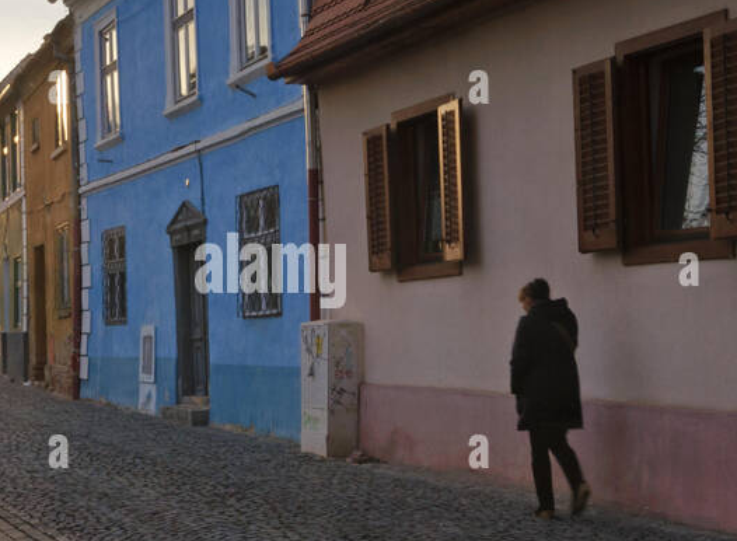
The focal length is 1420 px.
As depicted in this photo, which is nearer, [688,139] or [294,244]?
[688,139]

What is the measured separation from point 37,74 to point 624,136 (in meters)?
21.0

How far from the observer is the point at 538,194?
11395mm

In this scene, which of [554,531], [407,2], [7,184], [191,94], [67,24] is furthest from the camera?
[7,184]

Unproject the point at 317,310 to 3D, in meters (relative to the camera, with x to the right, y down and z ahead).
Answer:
(-0.56, 0.44, 15.38)

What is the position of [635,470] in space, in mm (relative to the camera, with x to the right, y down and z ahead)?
(1852, 1394, 9981)

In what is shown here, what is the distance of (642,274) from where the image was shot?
33.0ft

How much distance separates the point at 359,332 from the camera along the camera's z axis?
14436mm

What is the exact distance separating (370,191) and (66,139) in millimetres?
13561

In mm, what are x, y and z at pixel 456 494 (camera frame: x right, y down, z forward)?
(682, 1752, 11121)

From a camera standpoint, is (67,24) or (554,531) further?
(67,24)

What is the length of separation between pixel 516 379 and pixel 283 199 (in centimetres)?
696

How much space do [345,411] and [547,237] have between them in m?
3.82

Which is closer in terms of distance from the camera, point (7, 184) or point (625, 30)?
point (625, 30)

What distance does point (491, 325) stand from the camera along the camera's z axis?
12.1m

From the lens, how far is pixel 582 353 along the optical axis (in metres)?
10.7

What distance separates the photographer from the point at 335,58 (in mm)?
14069

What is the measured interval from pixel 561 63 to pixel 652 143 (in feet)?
3.90

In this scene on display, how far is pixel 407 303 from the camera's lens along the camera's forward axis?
13.6 m

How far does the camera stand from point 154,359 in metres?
20.8

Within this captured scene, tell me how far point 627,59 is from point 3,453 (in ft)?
25.1

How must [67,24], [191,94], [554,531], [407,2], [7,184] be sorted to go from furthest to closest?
1. [7,184]
2. [67,24]
3. [191,94]
4. [407,2]
5. [554,531]

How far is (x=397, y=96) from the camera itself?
13.7 metres
